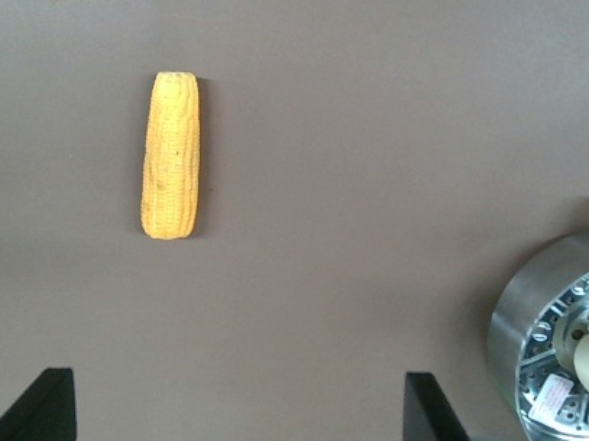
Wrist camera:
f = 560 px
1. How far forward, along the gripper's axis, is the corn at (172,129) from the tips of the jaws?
34.1 centimeters.
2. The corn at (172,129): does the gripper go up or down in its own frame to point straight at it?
Up.
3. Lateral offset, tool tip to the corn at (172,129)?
Left: 8.2 centimeters.
